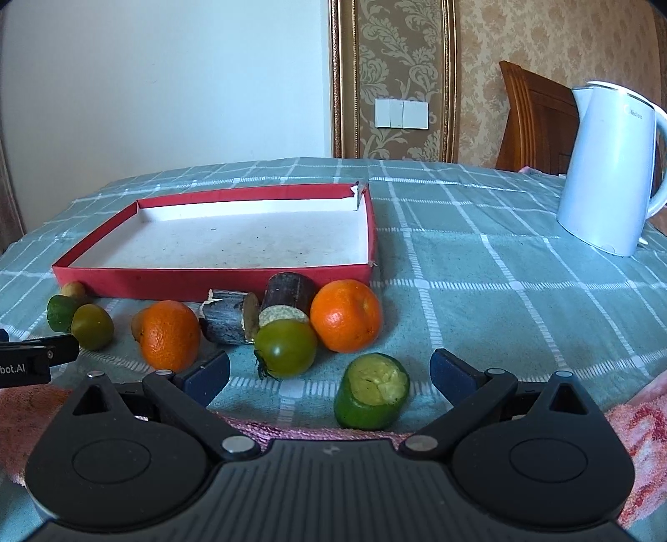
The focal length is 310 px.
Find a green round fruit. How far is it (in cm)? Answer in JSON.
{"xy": [91, 322], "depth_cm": 17.1}
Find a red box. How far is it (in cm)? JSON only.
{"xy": [241, 236], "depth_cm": 32.2}
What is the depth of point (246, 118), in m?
0.817
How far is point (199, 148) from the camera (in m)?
0.834
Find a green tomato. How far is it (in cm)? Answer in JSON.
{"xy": [286, 345], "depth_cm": 15.5}
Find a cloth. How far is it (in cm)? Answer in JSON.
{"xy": [478, 272], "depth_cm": 25.9}
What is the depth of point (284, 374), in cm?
15.5
